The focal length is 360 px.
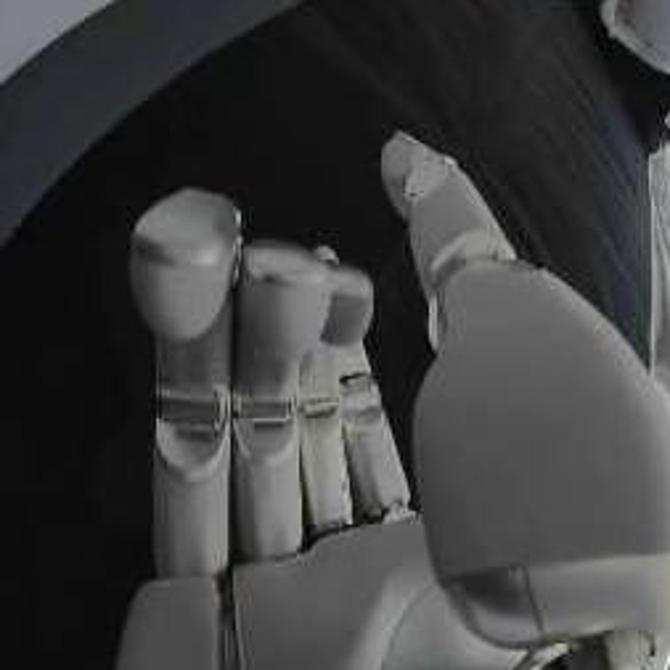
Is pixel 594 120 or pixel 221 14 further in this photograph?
pixel 594 120

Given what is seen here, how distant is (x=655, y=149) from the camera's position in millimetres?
2131

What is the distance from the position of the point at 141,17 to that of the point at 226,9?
10.3 cm

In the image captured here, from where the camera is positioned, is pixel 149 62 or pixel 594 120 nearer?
pixel 149 62

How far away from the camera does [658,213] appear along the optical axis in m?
1.733

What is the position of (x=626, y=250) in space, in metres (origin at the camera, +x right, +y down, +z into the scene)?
(1.481, -0.346, 1.407)

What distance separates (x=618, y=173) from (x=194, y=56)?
7.377ft

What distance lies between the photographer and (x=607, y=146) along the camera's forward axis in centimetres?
155.9

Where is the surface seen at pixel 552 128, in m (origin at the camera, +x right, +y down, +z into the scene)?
(0.903, -0.717, 1.230)

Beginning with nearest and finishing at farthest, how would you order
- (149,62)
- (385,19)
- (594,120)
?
(149,62), (385,19), (594,120)

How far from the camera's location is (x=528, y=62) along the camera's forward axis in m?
1.243

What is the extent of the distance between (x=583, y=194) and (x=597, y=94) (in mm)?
1015

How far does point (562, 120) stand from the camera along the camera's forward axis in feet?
4.266

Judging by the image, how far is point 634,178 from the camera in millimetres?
1730

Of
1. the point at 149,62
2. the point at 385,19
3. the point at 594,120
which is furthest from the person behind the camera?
the point at 594,120

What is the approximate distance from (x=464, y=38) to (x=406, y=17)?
0.280m

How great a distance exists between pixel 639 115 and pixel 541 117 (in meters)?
2.108

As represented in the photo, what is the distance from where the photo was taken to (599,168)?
1420 mm

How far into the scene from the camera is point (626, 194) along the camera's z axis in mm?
1568

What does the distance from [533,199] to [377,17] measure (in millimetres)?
709

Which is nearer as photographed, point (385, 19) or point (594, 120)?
point (385, 19)

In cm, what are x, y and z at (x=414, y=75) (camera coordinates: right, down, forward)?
(20.4, -58.9, 88.9)

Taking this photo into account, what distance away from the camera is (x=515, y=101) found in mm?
1123
